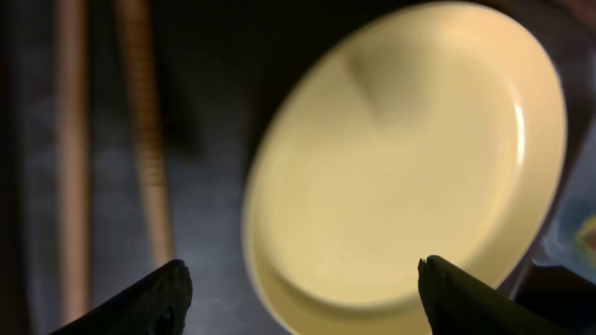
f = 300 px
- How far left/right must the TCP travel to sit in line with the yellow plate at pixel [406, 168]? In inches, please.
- right 2.3 inches
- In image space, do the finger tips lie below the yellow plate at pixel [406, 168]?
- yes
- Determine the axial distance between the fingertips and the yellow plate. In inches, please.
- 3.0 inches
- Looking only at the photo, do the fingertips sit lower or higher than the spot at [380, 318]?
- higher
